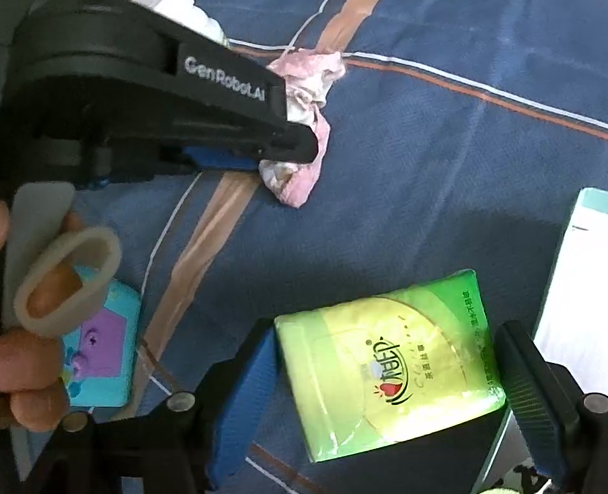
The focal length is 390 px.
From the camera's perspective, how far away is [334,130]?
20.2 centimetres

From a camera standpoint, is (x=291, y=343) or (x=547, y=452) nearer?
(x=547, y=452)

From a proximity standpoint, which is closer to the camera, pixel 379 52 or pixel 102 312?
pixel 102 312

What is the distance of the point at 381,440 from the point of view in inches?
3.90

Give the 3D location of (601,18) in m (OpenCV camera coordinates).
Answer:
(0.189, -0.152, 0.168)

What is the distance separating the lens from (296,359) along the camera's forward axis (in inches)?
4.24

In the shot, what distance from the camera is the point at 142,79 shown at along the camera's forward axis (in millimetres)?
67

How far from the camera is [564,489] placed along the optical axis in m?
0.054

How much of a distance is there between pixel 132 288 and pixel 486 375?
0.642ft

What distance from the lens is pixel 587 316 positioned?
4.76 inches

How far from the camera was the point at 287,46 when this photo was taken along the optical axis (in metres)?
0.249

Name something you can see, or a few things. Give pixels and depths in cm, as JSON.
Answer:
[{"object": "tissue pack", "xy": [388, 361], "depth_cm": 10.5}]

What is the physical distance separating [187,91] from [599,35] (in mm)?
242

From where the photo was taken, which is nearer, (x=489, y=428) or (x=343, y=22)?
(x=489, y=428)

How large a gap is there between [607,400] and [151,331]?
0.667ft

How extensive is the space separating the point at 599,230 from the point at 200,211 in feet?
0.658

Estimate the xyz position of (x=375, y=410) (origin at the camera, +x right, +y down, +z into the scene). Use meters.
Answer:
(0.018, 0.046, 0.101)

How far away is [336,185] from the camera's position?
189 millimetres
